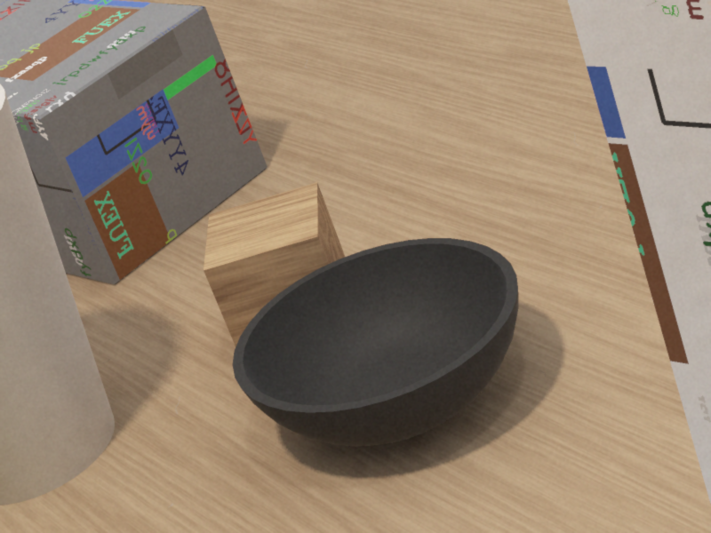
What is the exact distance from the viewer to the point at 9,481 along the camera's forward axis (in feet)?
1.73

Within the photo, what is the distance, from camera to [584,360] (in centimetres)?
50.1

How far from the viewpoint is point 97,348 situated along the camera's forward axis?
594 mm

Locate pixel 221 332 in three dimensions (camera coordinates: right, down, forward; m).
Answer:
(-0.042, 0.021, 0.577)

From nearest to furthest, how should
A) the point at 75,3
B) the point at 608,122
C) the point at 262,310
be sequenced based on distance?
the point at 608,122, the point at 262,310, the point at 75,3

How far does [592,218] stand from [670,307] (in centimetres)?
31.0

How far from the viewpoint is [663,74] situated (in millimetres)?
233

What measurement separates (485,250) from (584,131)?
0.384 ft

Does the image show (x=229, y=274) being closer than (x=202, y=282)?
Yes

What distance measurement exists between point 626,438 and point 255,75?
1.072 ft

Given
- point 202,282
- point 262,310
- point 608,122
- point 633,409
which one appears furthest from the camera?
point 202,282

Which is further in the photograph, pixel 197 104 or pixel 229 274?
pixel 197 104

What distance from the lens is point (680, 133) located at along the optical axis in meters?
0.24

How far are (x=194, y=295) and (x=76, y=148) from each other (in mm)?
62

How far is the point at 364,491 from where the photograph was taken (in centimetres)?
48.2

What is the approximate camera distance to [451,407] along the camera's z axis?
18.78 inches

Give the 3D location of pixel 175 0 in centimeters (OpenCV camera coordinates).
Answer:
(-8.3, -12.3, 85.8)

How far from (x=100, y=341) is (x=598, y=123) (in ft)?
0.59

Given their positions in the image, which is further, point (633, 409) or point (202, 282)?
point (202, 282)

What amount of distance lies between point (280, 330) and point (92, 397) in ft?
0.19

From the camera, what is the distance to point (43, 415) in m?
0.52

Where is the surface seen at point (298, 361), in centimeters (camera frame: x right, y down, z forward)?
(-1.6, 2.7, 52.4)

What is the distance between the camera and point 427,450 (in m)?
0.49
